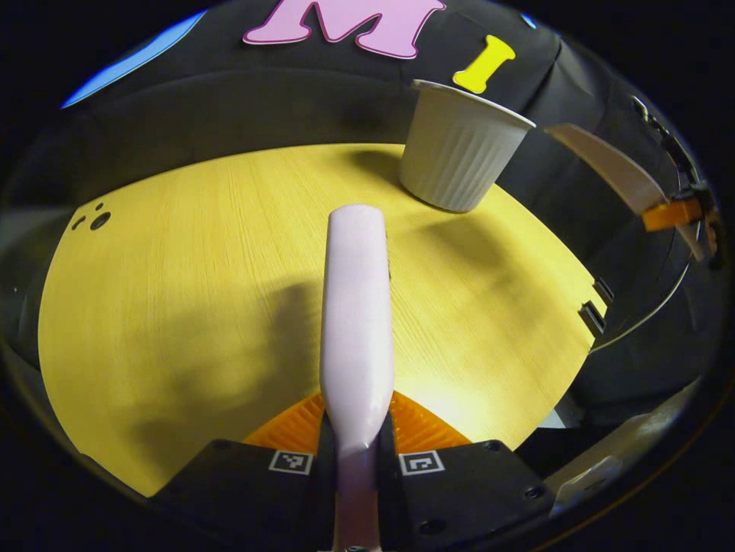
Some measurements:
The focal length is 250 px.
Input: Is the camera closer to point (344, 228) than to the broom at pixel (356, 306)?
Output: no
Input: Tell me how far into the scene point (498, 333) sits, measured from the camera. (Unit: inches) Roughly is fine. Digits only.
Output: 11
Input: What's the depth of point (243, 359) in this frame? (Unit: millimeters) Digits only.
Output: 197
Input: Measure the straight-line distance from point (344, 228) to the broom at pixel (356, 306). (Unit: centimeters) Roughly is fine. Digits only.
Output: 6
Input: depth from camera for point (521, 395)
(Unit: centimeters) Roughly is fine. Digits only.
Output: 23
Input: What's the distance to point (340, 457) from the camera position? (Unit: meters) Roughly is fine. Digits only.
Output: 0.09
